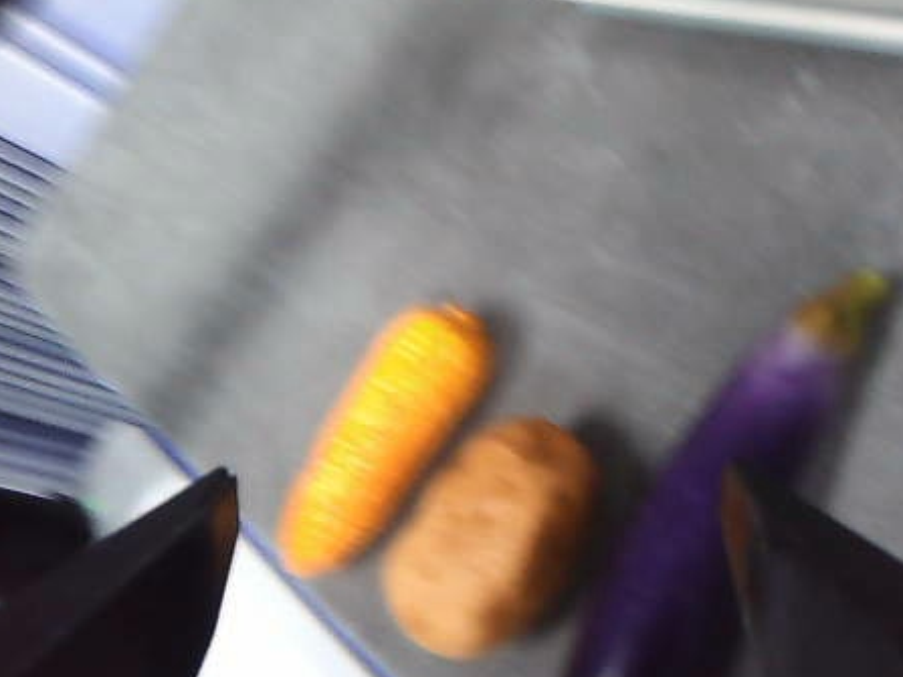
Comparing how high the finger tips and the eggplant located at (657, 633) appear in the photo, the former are higher.
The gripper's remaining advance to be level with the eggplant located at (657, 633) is 12.6 centimeters.
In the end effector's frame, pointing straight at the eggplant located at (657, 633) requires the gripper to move down.
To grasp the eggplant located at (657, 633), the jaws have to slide right.
